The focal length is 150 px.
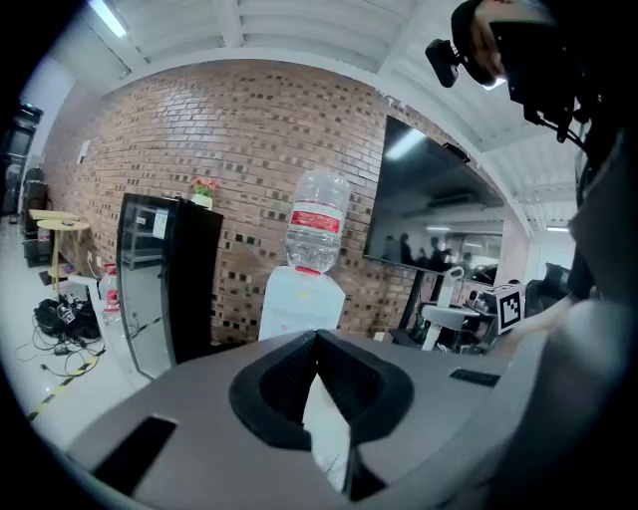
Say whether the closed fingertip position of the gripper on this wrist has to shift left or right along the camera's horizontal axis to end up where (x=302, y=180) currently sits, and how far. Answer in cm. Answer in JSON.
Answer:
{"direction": "left", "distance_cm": 9.3}

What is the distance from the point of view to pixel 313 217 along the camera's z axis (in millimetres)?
582

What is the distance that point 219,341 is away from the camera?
908mm

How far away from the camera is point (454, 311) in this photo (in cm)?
18.5

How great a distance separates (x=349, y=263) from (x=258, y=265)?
61.2 cm

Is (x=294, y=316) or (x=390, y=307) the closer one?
(x=294, y=316)

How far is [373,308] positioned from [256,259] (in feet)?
3.10

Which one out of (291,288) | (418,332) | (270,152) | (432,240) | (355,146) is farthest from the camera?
(355,146)

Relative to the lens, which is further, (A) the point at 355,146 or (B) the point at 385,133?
(A) the point at 355,146

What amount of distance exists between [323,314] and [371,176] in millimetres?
970

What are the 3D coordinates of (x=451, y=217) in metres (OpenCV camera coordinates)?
(0.723, -0.173, 0.679)

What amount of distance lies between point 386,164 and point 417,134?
0.32m

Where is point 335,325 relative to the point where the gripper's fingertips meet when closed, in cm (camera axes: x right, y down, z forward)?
(5.1, 27.3, 48.5)

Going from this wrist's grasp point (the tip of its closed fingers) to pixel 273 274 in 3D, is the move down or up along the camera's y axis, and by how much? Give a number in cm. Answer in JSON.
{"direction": "down", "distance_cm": 5.8}

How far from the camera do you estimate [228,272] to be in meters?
0.89

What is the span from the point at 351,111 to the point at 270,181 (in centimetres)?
87.3

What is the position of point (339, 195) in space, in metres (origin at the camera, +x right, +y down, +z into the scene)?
(0.075, -0.224, 0.613)

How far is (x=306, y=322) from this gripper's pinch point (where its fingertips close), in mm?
519

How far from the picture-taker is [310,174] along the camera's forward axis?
0.61m

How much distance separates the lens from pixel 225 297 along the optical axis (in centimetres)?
89.9

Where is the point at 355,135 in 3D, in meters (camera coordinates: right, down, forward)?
(0.253, -0.846, 0.959)

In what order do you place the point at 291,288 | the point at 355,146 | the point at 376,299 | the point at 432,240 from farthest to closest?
the point at 376,299 > the point at 355,146 > the point at 432,240 > the point at 291,288

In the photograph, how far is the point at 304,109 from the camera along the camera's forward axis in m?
0.87

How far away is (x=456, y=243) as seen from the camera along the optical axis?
0.70 metres

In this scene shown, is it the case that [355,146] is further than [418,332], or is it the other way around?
[355,146]

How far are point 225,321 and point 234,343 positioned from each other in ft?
0.65

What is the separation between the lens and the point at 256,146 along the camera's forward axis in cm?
84.6
